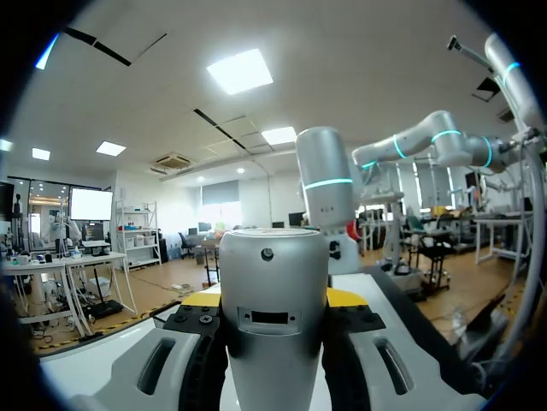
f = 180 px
* **farther item, point [357, 89] vs point [377, 222]:** point [377, 222]
* **farther item, point [226, 199] vs point [165, 137]:** point [226, 199]
* **farther item, point [155, 159] vs point [142, 141]:** point [155, 159]
* **point [426, 211] z distance from camera:** 366 centimeters
